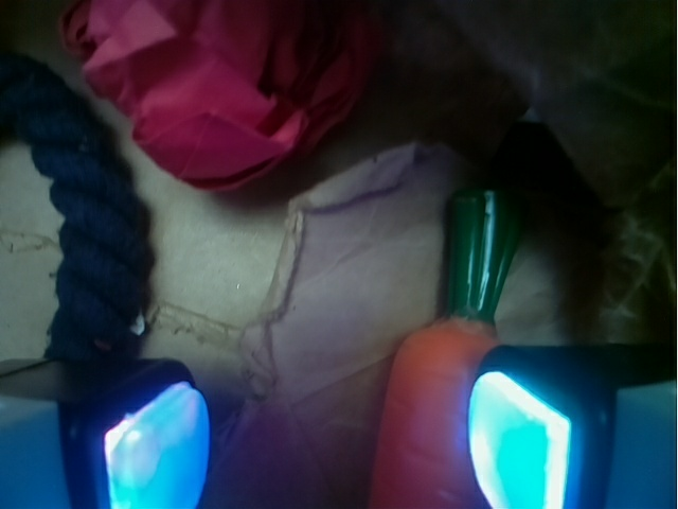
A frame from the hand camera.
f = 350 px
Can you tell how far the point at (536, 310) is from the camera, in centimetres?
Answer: 9.1 cm
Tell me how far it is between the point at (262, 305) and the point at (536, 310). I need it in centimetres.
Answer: 7.3 cm
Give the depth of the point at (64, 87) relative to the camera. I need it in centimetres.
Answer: 7.4 cm
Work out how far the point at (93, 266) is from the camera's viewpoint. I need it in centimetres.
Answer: 7.2 cm
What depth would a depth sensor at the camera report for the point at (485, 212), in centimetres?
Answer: 8.3 cm
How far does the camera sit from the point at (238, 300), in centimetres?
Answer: 9.0 cm
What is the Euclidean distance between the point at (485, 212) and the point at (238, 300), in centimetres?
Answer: 6.5 cm
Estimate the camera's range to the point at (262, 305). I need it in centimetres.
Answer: 9.0 cm
